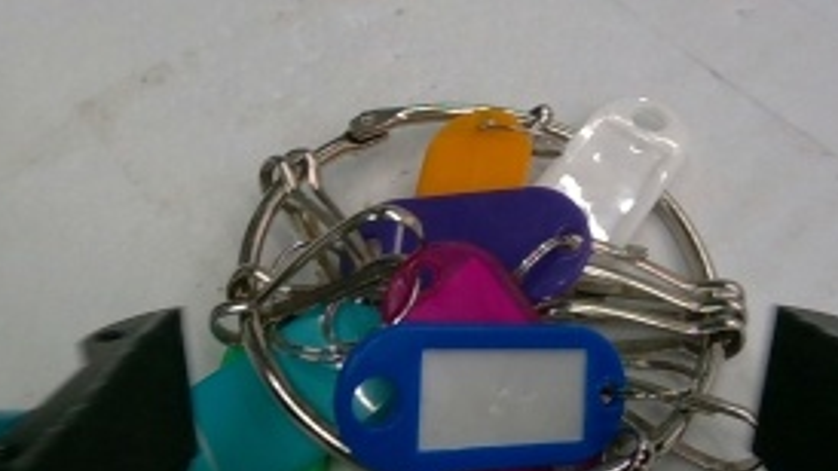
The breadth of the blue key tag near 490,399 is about 0.02 m.
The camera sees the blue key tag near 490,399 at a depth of 0.10 m.
